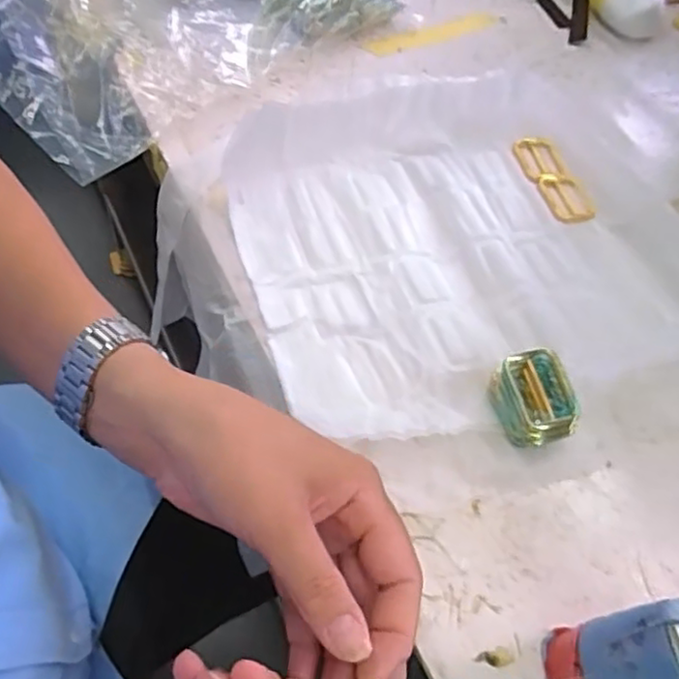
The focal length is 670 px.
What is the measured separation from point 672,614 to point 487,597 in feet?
0.338

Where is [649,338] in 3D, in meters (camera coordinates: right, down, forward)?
(0.186, 0.001, 0.432)

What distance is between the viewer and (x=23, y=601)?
273mm

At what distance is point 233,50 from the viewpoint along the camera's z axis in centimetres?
56.4

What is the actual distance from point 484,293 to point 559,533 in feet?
0.514

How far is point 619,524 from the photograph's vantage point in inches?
14.80

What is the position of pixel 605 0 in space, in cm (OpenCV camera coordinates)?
(24.1, -31.1, 66.5)

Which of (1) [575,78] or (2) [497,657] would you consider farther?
(1) [575,78]

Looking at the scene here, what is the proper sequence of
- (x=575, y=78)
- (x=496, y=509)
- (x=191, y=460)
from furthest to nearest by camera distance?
(x=575, y=78) > (x=496, y=509) > (x=191, y=460)

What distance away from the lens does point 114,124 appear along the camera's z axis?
0.528 meters

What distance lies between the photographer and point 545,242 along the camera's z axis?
488 mm

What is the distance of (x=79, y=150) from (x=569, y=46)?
447mm

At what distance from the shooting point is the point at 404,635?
0.950ft

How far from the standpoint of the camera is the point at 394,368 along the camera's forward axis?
1.348ft

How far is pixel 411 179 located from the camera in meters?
0.514

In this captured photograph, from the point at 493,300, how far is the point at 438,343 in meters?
0.054

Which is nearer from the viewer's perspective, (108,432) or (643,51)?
(108,432)

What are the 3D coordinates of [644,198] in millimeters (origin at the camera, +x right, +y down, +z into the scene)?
(221, -102, 527)

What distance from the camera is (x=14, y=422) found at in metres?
0.437

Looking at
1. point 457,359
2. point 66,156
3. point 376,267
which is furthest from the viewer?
point 66,156

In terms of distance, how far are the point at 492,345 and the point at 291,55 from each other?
0.330 meters

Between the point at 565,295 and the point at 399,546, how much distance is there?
0.752 ft

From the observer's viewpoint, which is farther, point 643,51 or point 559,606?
point 643,51
